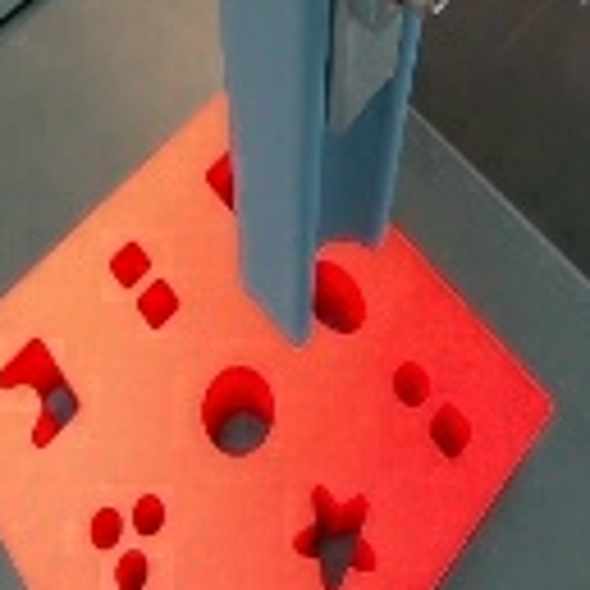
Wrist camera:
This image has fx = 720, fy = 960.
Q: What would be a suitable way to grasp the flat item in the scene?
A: Grip it by an outer edge.
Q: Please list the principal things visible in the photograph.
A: Red board with shaped holes, blue-grey gripper part, grey surface
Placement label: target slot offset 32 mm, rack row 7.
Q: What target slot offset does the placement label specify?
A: 32 mm
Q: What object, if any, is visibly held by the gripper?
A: No object is visibly held.
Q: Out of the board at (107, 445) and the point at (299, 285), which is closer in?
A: the point at (299, 285)
